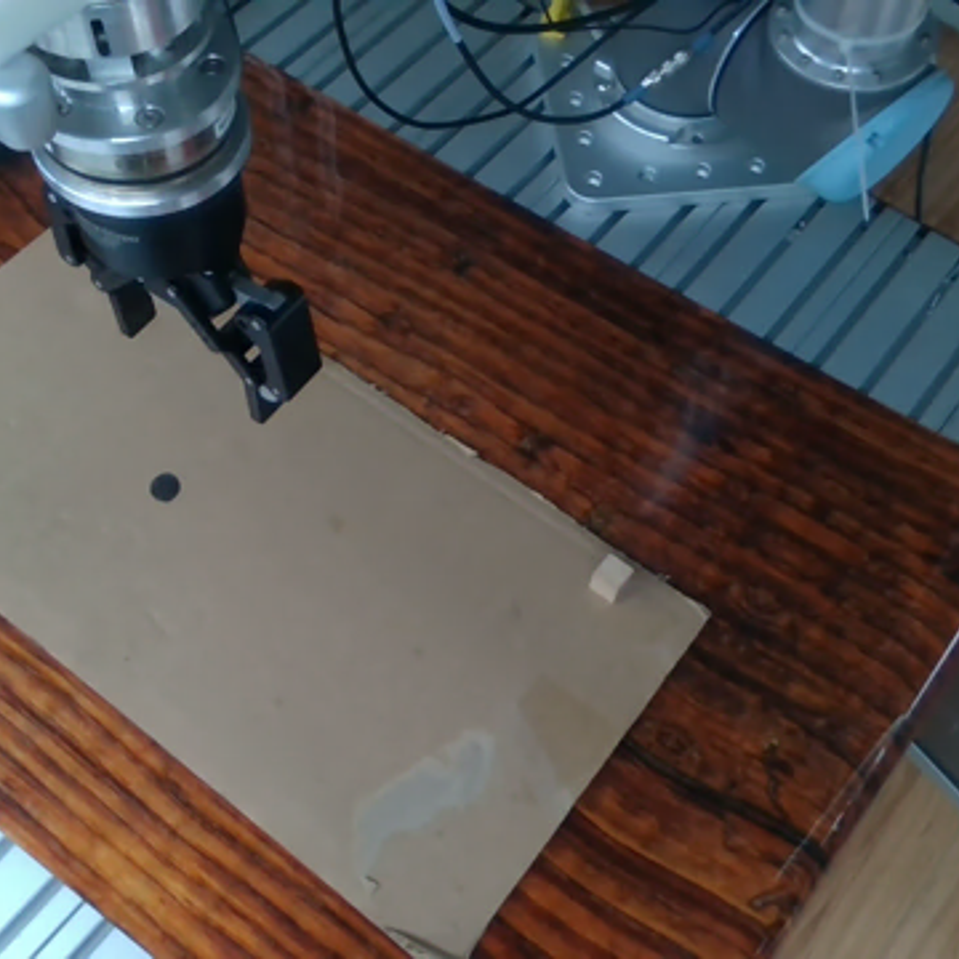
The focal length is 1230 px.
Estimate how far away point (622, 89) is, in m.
1.011
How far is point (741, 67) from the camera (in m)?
0.898
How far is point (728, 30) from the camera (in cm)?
89.9
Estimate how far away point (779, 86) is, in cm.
86.6
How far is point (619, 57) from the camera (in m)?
1.001
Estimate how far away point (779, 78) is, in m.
0.861
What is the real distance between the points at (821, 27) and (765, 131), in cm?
10.6
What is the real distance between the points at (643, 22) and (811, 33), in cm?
16.2
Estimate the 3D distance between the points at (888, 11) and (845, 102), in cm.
7.3
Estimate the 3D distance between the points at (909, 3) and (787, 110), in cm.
11.7
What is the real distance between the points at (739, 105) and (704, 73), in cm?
3.7
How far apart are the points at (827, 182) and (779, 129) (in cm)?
5.2
